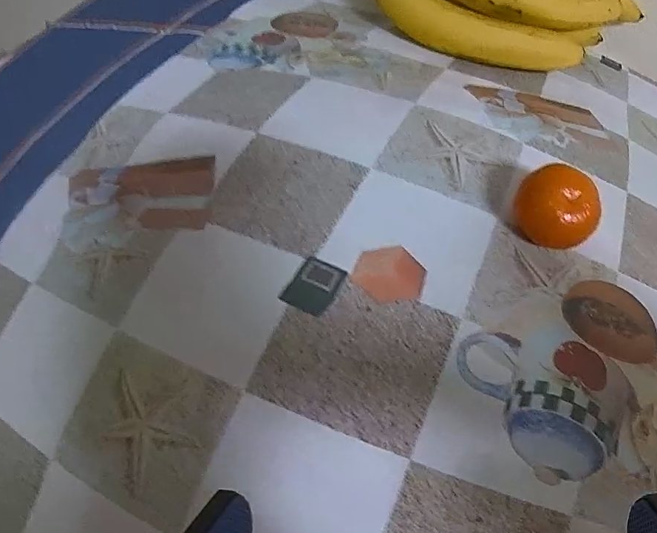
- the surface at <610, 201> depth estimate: 21.6cm
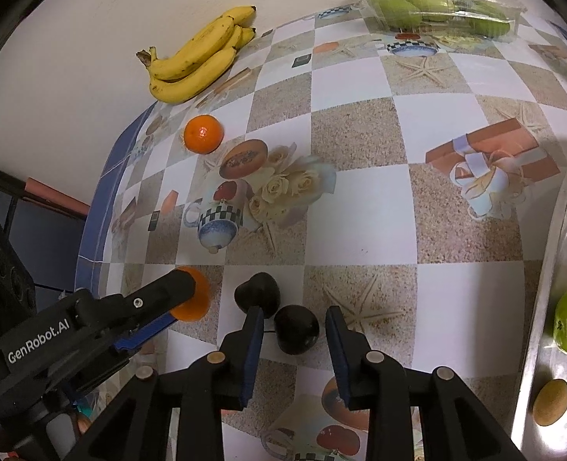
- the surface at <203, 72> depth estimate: 28.2cm
